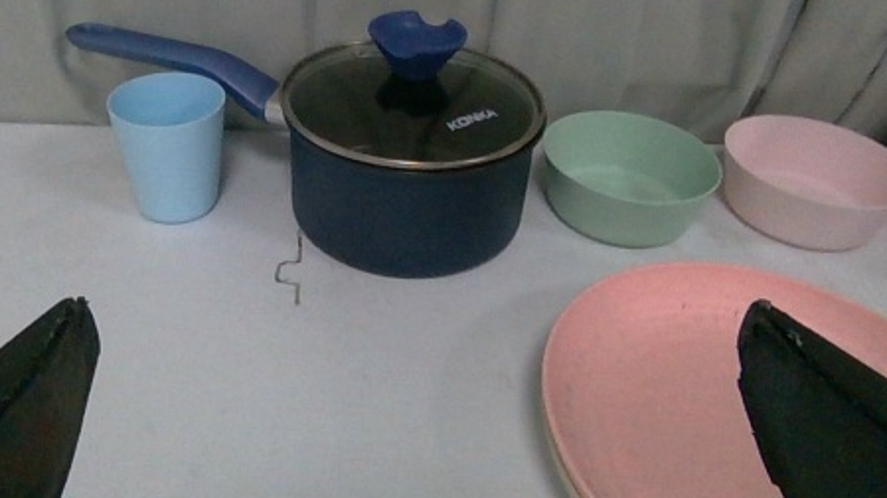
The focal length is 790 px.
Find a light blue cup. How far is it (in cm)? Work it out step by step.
Location: (178, 147)
Edge pixels: (165, 74), (165, 222)
Size in pixels = 222 - 74 = 148 px
Actual size ≈ 10.3 cm
Depth = focal length × actual size / size in pixels = 790 × 10.3 / 148 = 55.0 cm
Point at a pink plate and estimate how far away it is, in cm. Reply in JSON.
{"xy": [652, 443], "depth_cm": 38.5}
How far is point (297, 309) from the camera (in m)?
0.47
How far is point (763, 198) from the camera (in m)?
0.53
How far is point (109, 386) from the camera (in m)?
0.42
